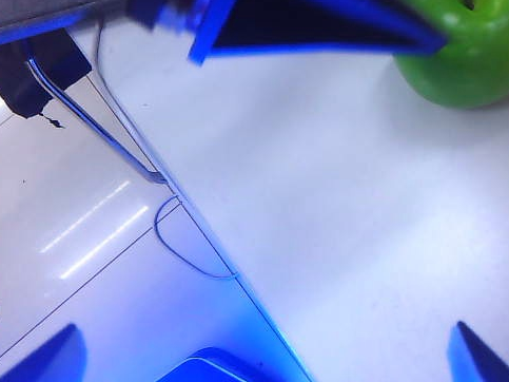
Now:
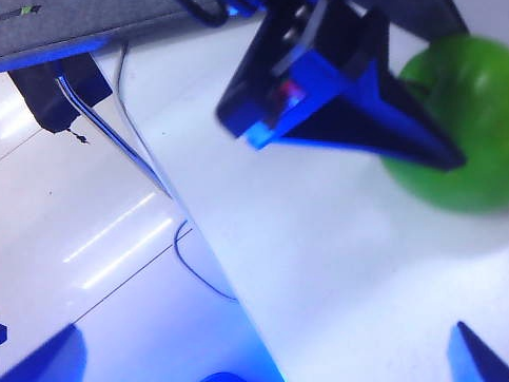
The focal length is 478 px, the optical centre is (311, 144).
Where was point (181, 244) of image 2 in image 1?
[161, 227]
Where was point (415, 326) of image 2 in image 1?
[393, 268]
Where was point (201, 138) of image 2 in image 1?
[183, 107]
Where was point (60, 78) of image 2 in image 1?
[31, 61]
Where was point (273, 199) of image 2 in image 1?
[256, 161]
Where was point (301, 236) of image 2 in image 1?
[285, 194]
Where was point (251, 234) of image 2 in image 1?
[236, 195]
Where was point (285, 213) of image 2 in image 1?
[268, 174]
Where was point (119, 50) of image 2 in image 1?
[95, 25]
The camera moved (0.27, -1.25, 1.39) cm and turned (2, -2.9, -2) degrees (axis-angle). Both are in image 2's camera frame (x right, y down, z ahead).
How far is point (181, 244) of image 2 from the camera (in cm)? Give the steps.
In image 1: (161, 227)
Lens distortion: small
Without the rotation = (161, 227) rotated by (-2, 2.9, 2) degrees = (183, 238)
Disparity in y = 238 − 244 = -6 px, too small to triangulate
Depth by eye ≈ 113.7 cm
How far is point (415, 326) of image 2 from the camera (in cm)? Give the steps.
In image 1: (393, 268)
Lens distortion: small
Without the rotation = (393, 268) rotated by (-2, 2.9, 2) degrees = (414, 291)
Disparity in y = 291 − 326 = -35 px
Pixels from centre = 291 − 144 = 147 px
Depth = (focal length × move down − pixels from centre × move ahead) / disparity = (478 × (-1.25) − 147 × 1.39) / (-35) = (-597.5 − 204.33) / (-35) = -801.83 / (-35) = 22.9 cm
